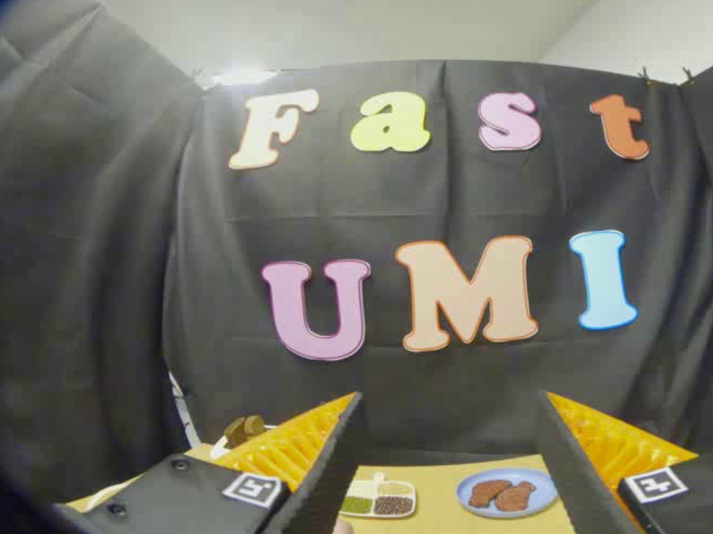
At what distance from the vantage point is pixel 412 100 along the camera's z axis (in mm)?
1033

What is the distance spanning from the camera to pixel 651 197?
2.623 ft

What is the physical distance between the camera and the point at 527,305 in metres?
0.840

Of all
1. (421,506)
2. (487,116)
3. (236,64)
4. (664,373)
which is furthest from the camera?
(236,64)

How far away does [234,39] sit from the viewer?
6.027ft

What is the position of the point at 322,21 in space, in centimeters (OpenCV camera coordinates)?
(-36.9, -178.2, 180.0)

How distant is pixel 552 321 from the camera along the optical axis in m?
0.817

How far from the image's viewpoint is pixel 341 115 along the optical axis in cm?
108.0

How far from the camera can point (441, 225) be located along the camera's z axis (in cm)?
93.2

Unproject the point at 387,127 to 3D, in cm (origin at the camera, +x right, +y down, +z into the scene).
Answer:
(7.4, -49.2, 103.2)

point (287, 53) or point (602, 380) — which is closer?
point (602, 380)

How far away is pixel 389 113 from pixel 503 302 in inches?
29.54

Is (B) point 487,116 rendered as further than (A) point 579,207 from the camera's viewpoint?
Yes

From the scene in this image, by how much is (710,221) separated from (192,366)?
68.88 inches

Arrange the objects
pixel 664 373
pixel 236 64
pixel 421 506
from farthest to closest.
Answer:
pixel 236 64
pixel 664 373
pixel 421 506

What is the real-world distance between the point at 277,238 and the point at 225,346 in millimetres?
403

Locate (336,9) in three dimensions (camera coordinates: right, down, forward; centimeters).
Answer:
(-28.4, -182.2, 169.9)

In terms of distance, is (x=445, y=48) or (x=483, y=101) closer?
(x=483, y=101)

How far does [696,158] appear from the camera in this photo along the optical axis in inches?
28.99

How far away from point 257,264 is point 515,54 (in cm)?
257.3

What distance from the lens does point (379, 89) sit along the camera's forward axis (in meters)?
1.075

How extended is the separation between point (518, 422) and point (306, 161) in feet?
3.464

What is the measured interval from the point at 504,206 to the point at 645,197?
47.1cm
